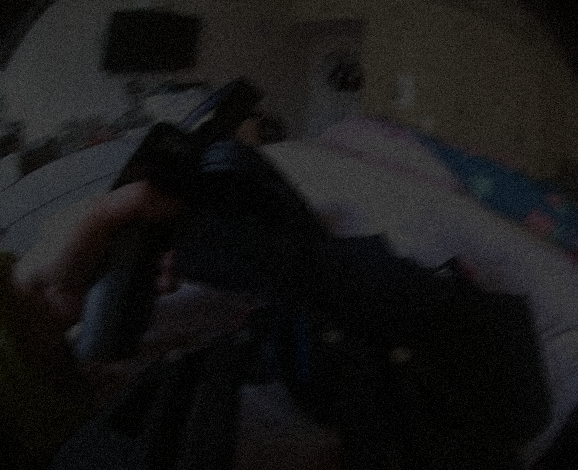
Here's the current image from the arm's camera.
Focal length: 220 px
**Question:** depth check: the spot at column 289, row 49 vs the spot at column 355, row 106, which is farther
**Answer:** the spot at column 355, row 106

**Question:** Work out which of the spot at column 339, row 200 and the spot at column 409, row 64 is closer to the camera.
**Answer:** the spot at column 339, row 200

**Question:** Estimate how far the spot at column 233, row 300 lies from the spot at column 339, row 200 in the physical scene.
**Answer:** 319 mm

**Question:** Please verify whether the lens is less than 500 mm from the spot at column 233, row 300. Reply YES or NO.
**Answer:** YES

